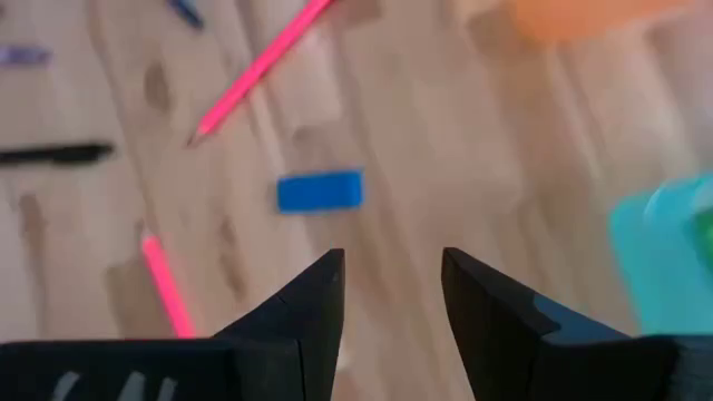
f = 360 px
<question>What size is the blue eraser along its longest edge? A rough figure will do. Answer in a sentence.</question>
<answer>Judging from the image, the blue eraser is about 5 cm long.</answer>
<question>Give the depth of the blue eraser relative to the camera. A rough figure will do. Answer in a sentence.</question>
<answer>In this image, the depth of the blue eraser is roughly 22 cm.</answer>
